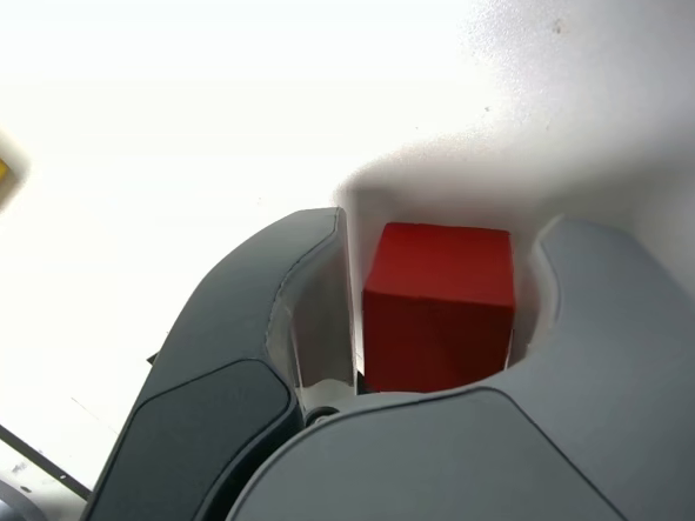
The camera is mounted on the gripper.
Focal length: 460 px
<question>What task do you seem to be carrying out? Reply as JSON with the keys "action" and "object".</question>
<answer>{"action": "grasping", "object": "red block"}</answer>
<question>Is the red block at (438, 326) out past 2 in from the camera? Yes or no?</question>
<answer>yes</answer>
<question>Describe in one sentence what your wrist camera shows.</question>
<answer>A red block sits between the two grey fingers of my gripper, over a bright white surface.</answer>
<question>The spot at pixel (259, 39) — depth?</question>
<answer>5.3 in</answer>
<question>Work out how far the spot at pixel (617, 164) is from the camera's viewpoint.</question>
<answer>5.1 in</answer>
